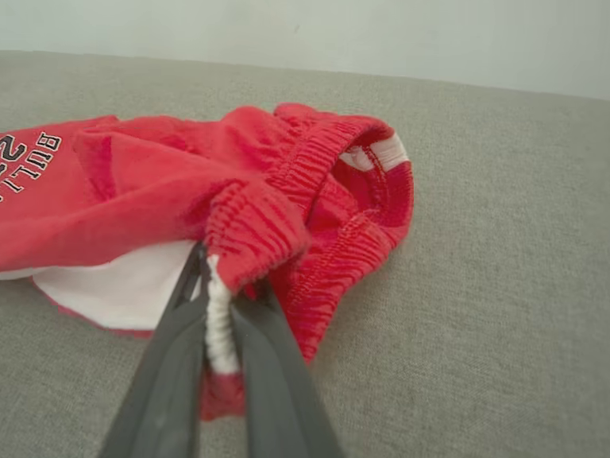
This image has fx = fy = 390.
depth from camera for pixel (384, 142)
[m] I'd say 0.197 m.
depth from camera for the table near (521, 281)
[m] I'd say 0.210 m.
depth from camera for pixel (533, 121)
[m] I'd say 0.338 m.
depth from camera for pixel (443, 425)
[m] I'd say 0.160 m.
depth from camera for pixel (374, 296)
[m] I'd say 0.198 m.
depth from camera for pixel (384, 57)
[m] I'd say 0.580 m.
